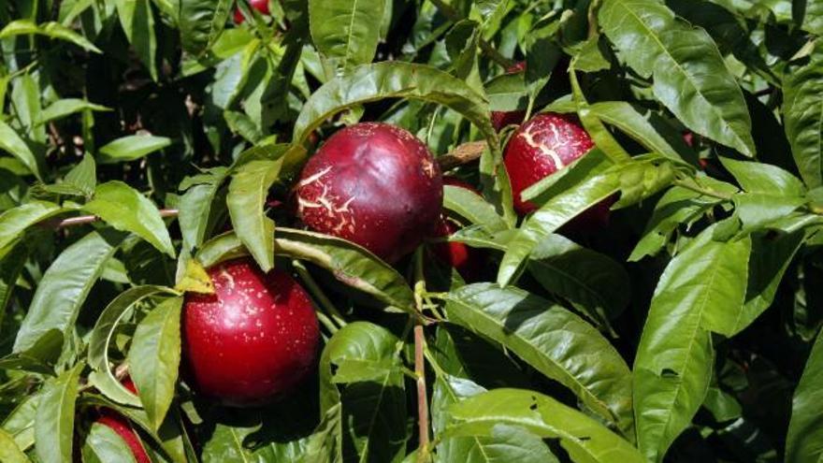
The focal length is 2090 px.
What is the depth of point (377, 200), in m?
0.948
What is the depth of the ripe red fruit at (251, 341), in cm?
94.3
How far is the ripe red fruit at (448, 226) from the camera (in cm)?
102.6
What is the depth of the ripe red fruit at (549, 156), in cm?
100.0
